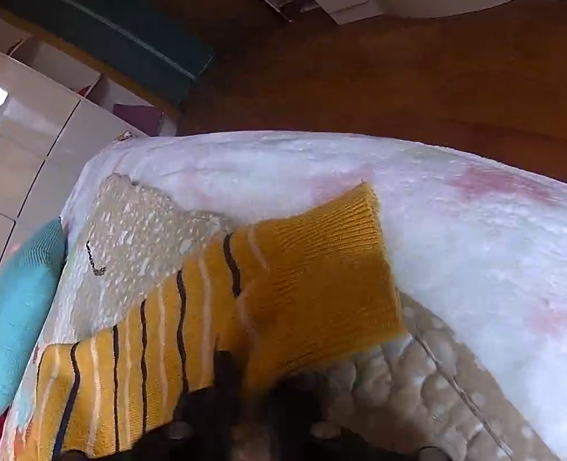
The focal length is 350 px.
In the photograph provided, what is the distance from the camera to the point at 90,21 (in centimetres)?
228.6

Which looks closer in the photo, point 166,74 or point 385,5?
point 385,5

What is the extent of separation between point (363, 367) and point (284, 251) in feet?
0.170

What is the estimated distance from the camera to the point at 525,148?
63.2 cm

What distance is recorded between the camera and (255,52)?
6.975 feet

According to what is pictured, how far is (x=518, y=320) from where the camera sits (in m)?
0.078

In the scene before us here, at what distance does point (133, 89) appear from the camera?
95.96 inches

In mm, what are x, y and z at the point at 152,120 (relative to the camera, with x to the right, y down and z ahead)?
(-979, -870, 2466)

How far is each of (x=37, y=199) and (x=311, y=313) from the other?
2191 mm

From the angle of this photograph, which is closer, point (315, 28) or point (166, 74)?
point (315, 28)

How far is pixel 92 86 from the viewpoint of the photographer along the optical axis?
7.194ft

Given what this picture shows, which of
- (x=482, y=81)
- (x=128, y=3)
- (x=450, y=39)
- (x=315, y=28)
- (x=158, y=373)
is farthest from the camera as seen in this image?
(x=128, y=3)

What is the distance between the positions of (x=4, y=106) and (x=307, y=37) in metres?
1.769

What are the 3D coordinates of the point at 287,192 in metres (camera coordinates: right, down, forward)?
(0.002, -0.019, 0.175)

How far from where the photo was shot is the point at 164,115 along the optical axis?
101.98 inches

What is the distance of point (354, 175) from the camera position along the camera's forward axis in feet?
0.493

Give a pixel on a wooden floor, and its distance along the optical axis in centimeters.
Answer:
(449, 71), 87.9 centimeters

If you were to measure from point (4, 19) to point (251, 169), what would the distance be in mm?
3012
